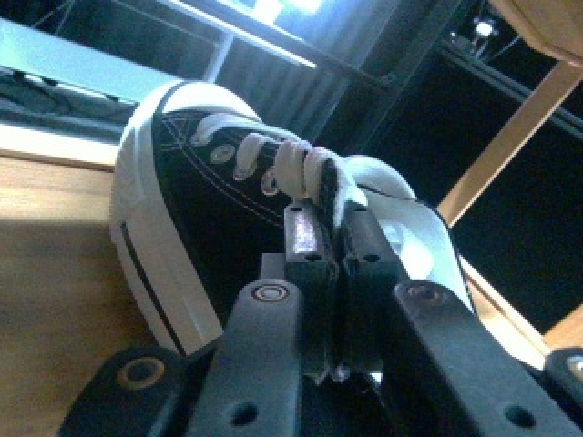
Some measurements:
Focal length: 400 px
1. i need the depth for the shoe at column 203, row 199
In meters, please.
0.134
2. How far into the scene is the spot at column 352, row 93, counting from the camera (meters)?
1.457
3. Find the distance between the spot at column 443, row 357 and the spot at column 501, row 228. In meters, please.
1.229
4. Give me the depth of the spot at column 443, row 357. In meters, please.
0.057
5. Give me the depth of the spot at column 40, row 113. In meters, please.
1.592
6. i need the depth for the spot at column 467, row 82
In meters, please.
1.235
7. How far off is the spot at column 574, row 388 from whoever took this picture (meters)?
0.053
